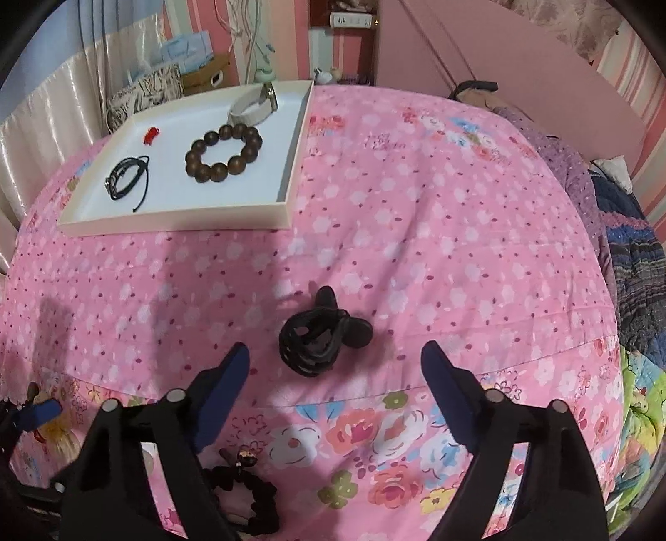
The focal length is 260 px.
Say the depth of the point at [309, 269]. (in inches) Reply in plain English. Answer: Somewhere near 7.7 inches.
Say the depth of the point at [368, 403]. (in inches) Reply in plain English. Answer: Somewhere near 6.0 inches.
Say the depth of the point at [313, 159]. (in inches) Reply in plain English. Answer: Somewhere near 9.8 inches.
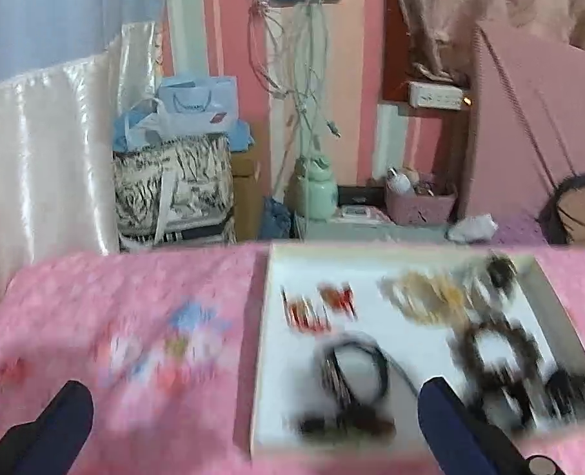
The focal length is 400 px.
Say the depth of the point at [533, 151]. (in inches) Reply in plain English. Answer: Somewhere near 37.2 inches.
Say the depth of the point at [20, 240]. (in inches) Reply in plain English. Answer: Somewhere near 17.8 inches.
Say the depth of the point at [525, 27]. (in inches) Reply in plain English. Answer: Somewhere near 34.3 inches.
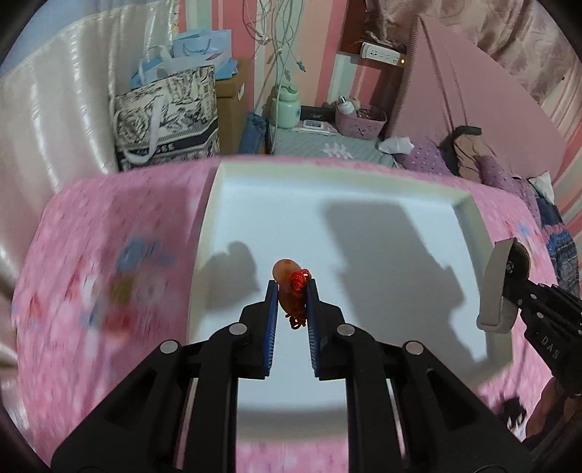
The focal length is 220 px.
Say the depth of the point at [211, 140]. (in inches) Reply in plain English. Answer: Somewhere near 19.2 inches.
Say the depth of the point at [476, 240]. (in inches) Reply in plain English. Answer: Somewhere near 8.9 inches.
Say the depth of the point at [318, 111]. (in inches) Reply in plain English. Answer: Somewhere near 31.9 inches.
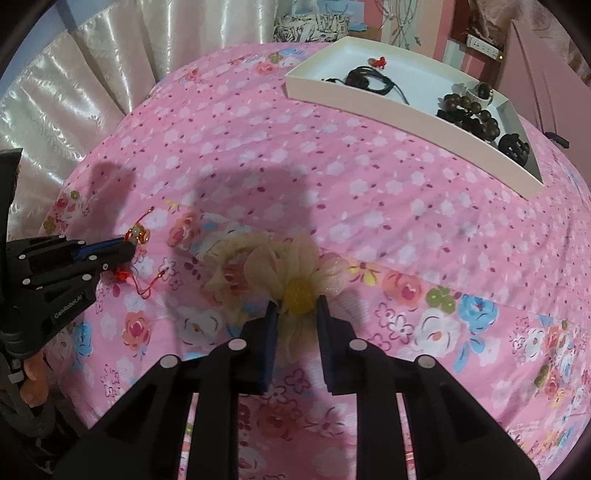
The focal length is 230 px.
Say the depth of the point at [383, 130]. (in inches) Reply in plain English. Answer: Somewhere near 8.2 inches.
Say the depth of the point at [291, 91]. (in inches) Reply in plain English. Answer: Somewhere near 9.1 inches.
Say the depth of the point at [347, 401]. (in inches) Reply in plain English. Answer: Somewhere near 4.4 inches.
